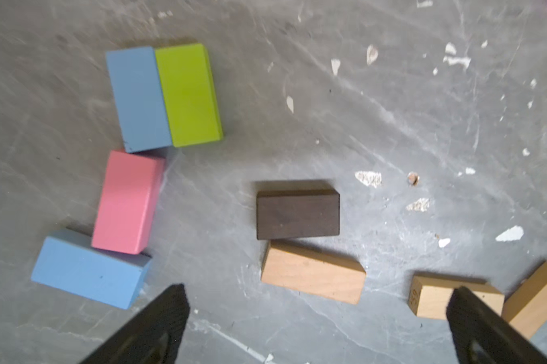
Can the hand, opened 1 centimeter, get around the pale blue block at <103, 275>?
Nope

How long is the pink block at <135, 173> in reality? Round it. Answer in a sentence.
The span of the pink block at <135, 173> along its longest direction is 6 centimeters.

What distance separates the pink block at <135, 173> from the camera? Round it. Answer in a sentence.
The depth of the pink block at <135, 173> is 17 centimeters.

